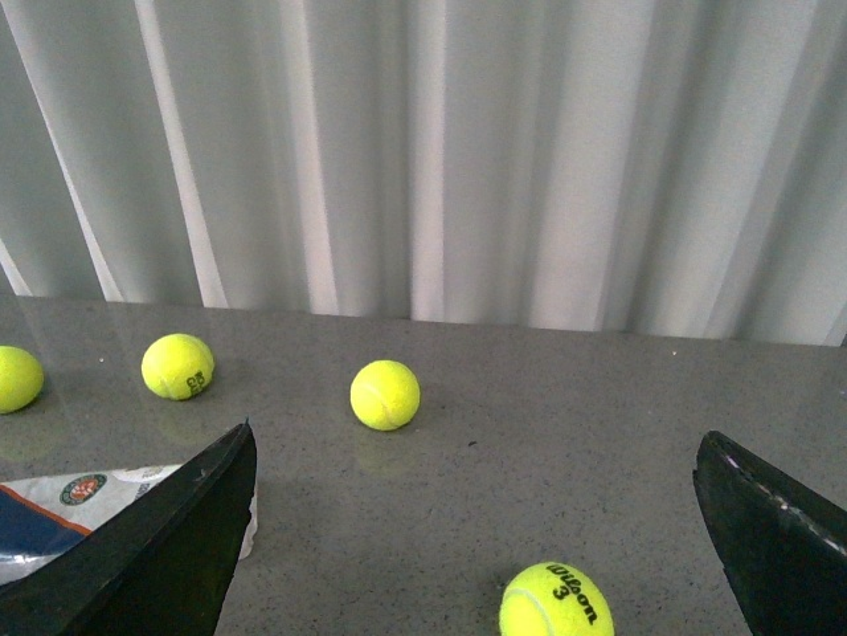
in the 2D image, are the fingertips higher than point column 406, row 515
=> Yes
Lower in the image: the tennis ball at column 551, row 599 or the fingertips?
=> The tennis ball at column 551, row 599
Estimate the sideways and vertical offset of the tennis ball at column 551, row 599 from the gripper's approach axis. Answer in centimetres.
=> Right: 6.6 centimetres and down: 22.2 centimetres
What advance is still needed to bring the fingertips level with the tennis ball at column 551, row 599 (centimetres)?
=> 10.8 centimetres
